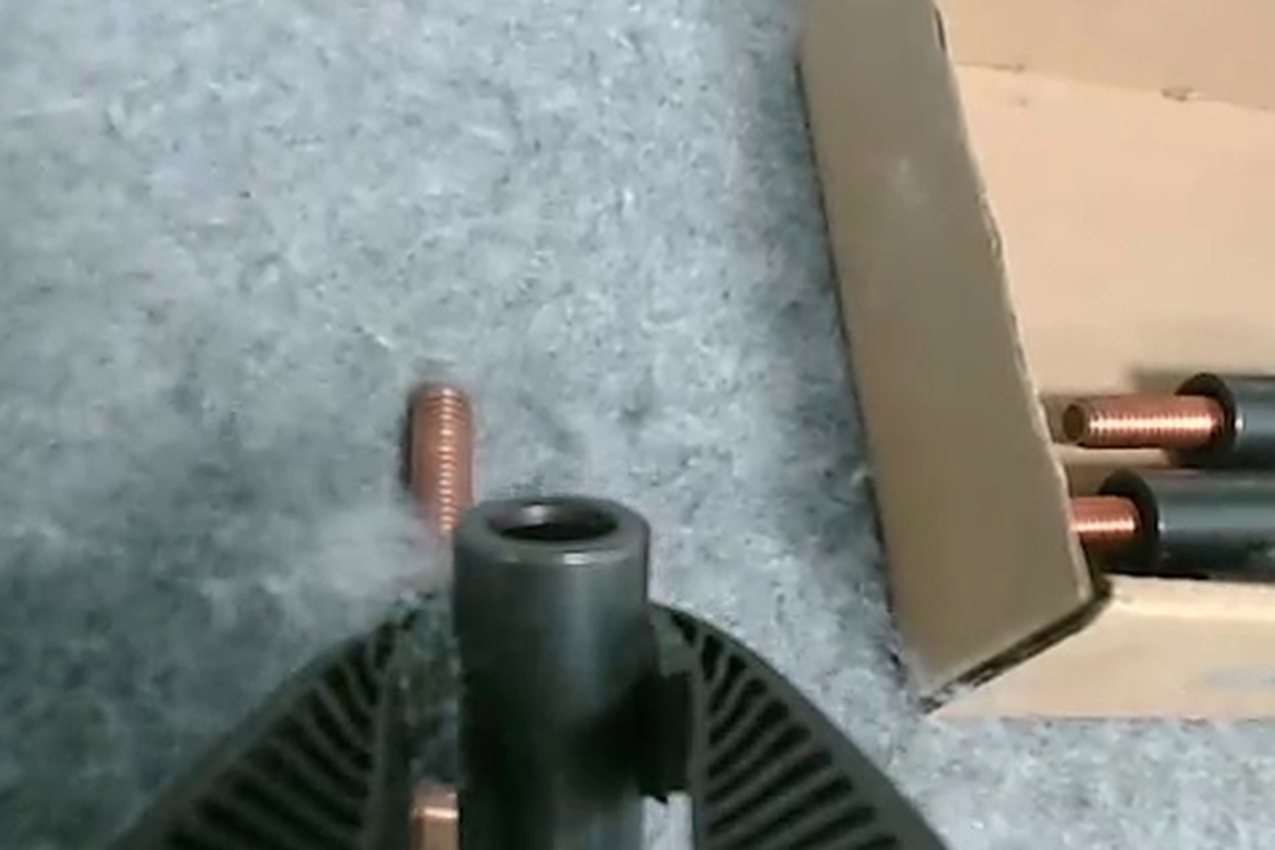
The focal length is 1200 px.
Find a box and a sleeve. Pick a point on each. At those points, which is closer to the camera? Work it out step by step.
Box: pixel (907, 295), depth ≈ 19.6 cm
Sleeve: pixel (549, 562), depth ≈ 10.9 cm
Compare the depths: 10.9 < 19.6
Answer: sleeve
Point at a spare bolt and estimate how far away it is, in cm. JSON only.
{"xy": [439, 450], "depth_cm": 18.3}
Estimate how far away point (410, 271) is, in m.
0.204
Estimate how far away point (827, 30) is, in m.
0.237
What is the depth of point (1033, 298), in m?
0.234
